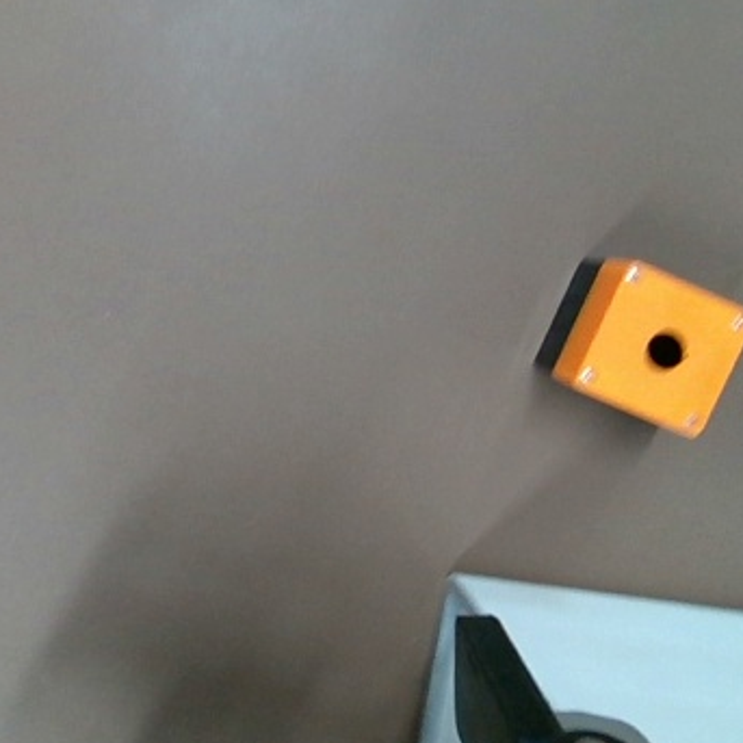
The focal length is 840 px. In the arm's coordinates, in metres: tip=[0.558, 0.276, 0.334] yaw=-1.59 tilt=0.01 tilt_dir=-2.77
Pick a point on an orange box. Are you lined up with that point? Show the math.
Orange box: at (650, 345)
Spot straight below the gripper: (237, 357)
Offset right in the picture ~ 0.227 m
Offset up in the picture ~ 0.010 m
Picture right, in the arm's axes = (cos(yaw), sin(yaw)) = (cos(-1.59), sin(-1.59)) = (-0.019, -1.000)
Picture up, in the arm's axes = (-sin(yaw), cos(yaw)) = (1.000, -0.019)
Move = offset right * picture right + offset up * picture up = 0.227 * (-0.019, -1.000) + 0.010 * (1.000, -0.019) = (0.006, -0.227) m
Goal = tip + move = (0.558, 0.276) + (0.006, -0.227) = (0.564, 0.049) m
Distance to move = sqrt(0.006**2 + (-0.227)**2) = 0.227 m
Lined up (within 0.02 m)? 0.227 >= 0.02, so no
